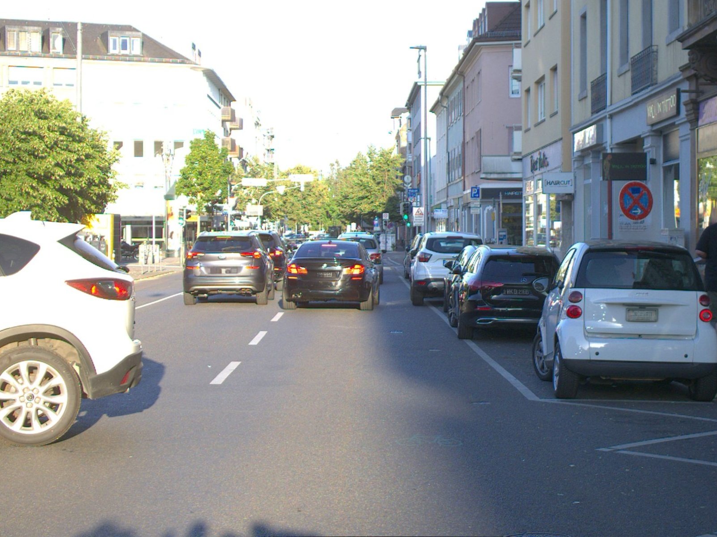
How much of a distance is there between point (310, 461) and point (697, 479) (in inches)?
105

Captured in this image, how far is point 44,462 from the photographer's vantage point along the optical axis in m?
10.8

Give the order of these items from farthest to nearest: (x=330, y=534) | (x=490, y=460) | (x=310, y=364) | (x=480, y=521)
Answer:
1. (x=310, y=364)
2. (x=490, y=460)
3. (x=480, y=521)
4. (x=330, y=534)

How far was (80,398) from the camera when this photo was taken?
438 inches

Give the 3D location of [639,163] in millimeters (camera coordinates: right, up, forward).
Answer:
(6034, 2246, 32945)

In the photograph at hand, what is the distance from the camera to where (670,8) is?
105 feet

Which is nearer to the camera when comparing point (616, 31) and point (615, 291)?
point (615, 291)

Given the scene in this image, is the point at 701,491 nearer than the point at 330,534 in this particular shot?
No

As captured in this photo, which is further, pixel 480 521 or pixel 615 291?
pixel 615 291

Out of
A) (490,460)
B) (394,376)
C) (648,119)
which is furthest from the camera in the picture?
(648,119)

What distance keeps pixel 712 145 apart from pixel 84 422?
1898cm

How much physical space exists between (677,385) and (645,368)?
381mm

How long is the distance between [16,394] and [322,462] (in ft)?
7.31

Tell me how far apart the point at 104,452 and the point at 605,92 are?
31860 mm

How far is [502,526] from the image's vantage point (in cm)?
848

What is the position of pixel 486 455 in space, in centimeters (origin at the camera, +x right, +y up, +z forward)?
(95, -137, 1135)

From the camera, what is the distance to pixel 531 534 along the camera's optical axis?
825 centimetres

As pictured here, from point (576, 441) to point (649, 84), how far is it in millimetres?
22692

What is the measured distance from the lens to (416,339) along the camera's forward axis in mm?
23940

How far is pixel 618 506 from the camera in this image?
909 centimetres

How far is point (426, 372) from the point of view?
60.9ft

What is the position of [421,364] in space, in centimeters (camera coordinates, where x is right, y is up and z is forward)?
(80, -122, 1963)

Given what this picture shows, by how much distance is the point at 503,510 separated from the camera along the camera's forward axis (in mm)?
8967
